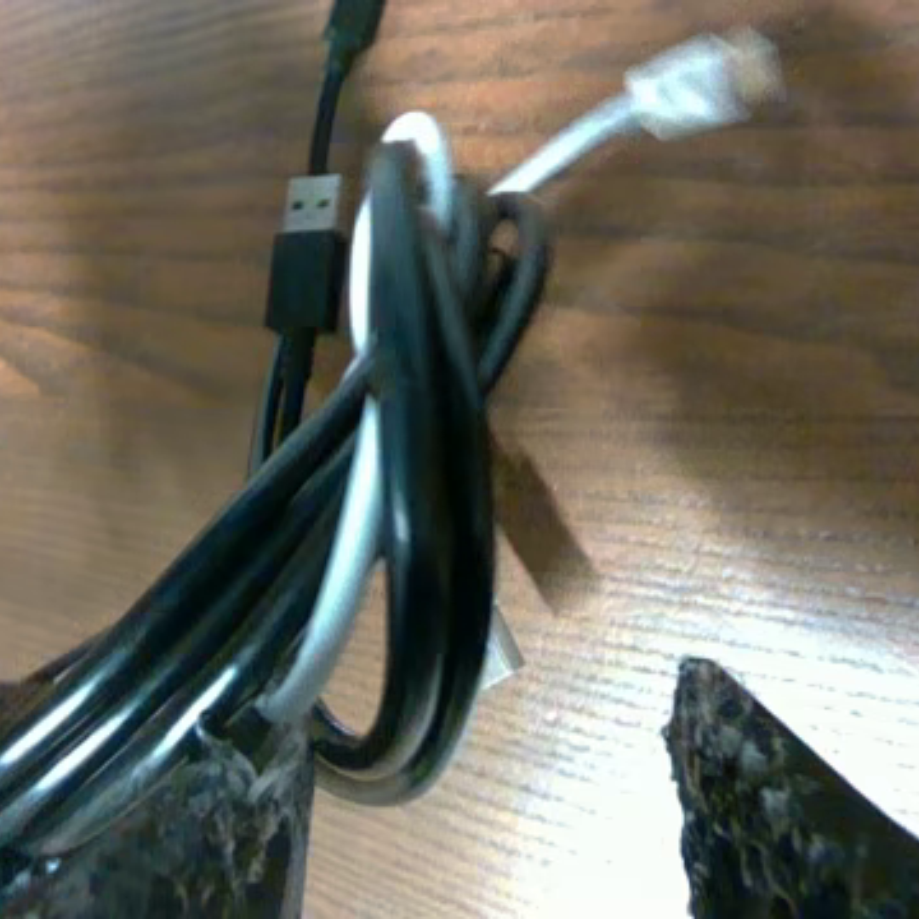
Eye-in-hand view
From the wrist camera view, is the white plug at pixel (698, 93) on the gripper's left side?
no

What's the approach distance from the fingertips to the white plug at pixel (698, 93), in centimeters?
9.9 centimeters

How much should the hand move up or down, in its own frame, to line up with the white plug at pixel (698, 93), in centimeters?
6.9 centimeters up

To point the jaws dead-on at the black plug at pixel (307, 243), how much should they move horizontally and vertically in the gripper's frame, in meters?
0.038 meters to the left / 0.036 meters up

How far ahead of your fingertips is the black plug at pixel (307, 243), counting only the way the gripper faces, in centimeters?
12.2 centimeters

